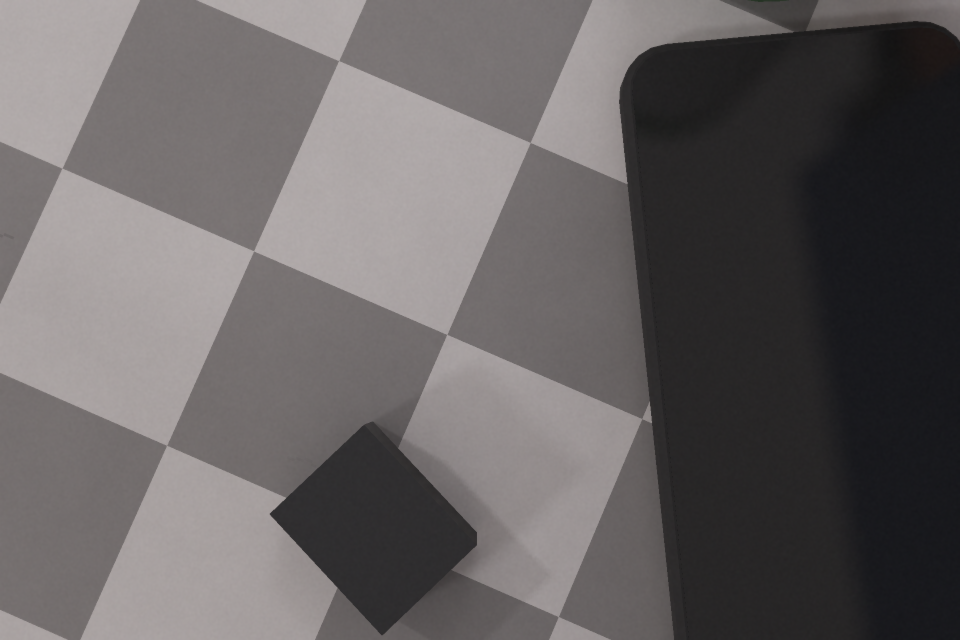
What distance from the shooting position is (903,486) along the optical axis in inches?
8.65

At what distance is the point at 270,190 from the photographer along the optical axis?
0.231m

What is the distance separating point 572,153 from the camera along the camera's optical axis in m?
0.232

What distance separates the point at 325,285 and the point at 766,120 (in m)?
0.101

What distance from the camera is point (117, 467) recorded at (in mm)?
228

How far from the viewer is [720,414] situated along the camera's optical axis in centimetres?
22.1

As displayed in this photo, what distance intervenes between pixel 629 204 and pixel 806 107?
0.042m

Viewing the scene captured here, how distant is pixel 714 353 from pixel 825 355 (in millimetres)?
23

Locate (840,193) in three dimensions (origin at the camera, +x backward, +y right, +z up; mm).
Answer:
(-223, 76, 27)

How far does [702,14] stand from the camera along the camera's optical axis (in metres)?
0.234

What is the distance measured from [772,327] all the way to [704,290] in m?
0.016

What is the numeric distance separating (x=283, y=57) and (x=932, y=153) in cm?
14.1

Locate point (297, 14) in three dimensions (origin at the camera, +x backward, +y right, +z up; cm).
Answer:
(-23.4, -4.0, 6.7)

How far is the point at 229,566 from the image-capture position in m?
0.227

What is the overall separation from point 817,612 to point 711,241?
0.261ft

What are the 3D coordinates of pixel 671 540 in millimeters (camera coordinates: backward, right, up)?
(-220, 40, -46)

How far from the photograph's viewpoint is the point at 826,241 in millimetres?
223

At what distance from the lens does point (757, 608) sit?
218 millimetres
